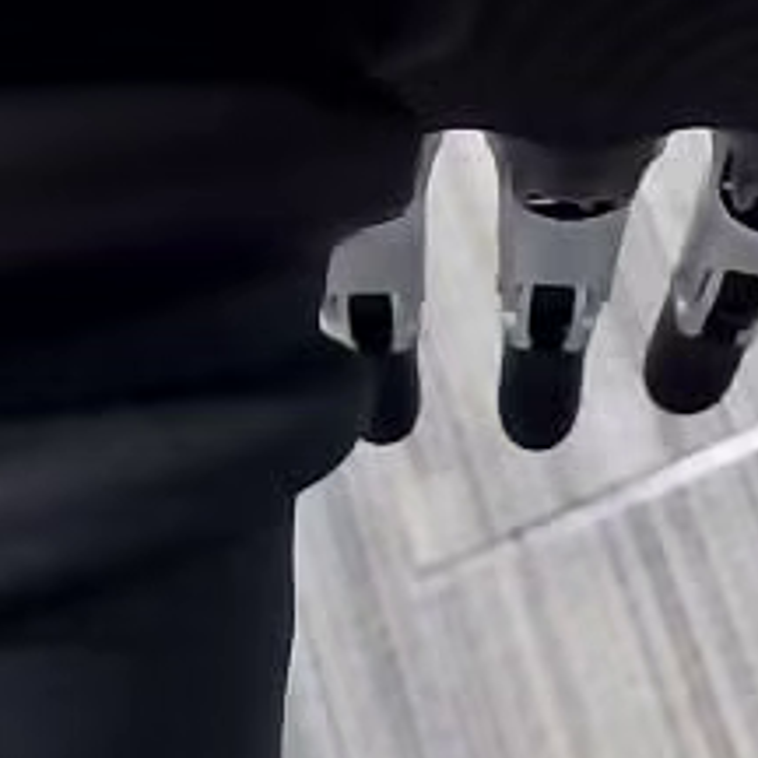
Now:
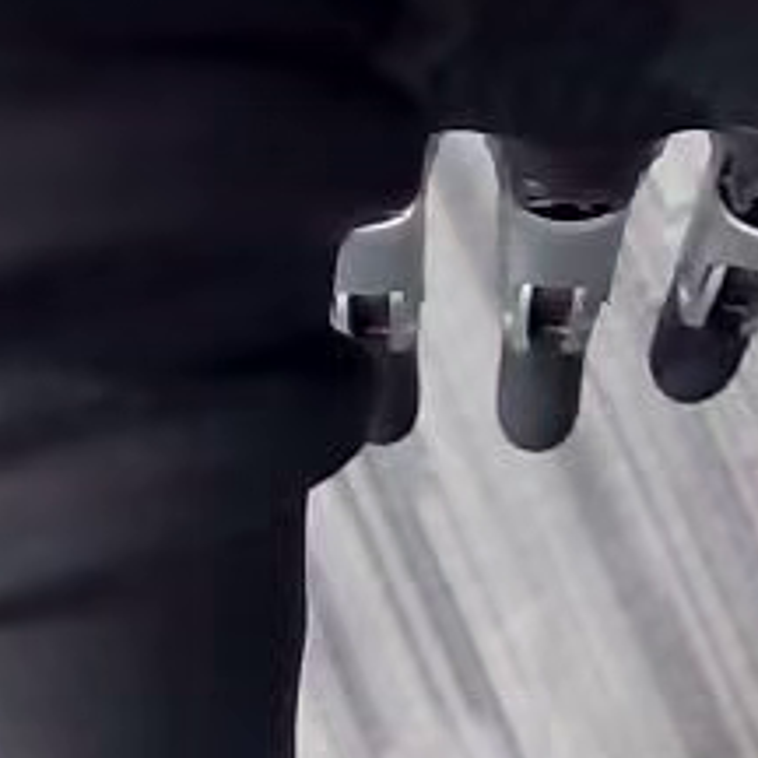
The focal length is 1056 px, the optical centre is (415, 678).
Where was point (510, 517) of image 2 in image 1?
out of view
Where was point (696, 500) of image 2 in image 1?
out of view
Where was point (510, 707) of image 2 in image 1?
out of view
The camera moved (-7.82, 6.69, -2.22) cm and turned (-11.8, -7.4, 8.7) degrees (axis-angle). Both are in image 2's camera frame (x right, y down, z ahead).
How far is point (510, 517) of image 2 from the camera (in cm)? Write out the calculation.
Match in image 1: out of view, so can't triangulate
Estimated depth ≈ 63.2 cm
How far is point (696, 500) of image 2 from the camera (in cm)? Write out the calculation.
Match in image 1: out of view, so can't triangulate
Estimated depth ≈ 57.7 cm
